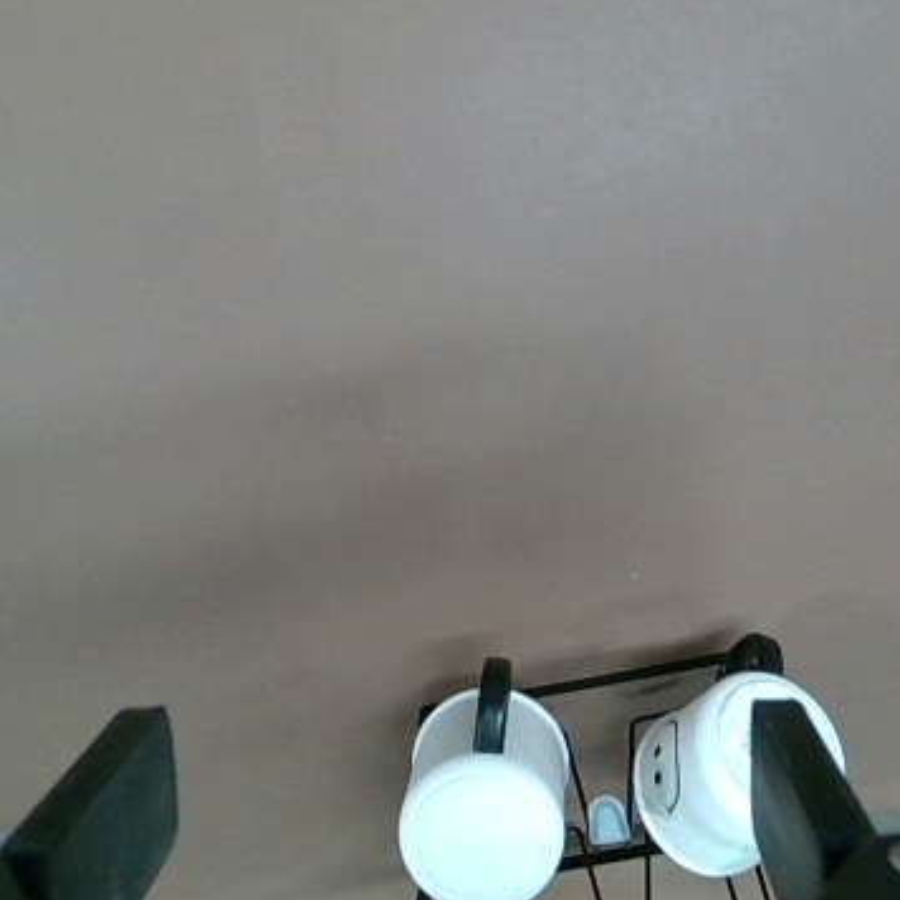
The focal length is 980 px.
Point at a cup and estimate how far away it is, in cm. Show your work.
Position in the image: (481, 815)
Opposite edges: (409, 782), (561, 790)
Size in pixels = sqrt((561 - 409)^2 + (790 - 782)^2) = 152 px
Actual size: about 7.9 cm
Depth = focal length * actual size / size in pixels = 980 * 7.9 / 152 = 50.9 cm
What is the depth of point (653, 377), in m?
0.61
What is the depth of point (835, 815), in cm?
11.5
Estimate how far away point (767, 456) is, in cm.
61.9
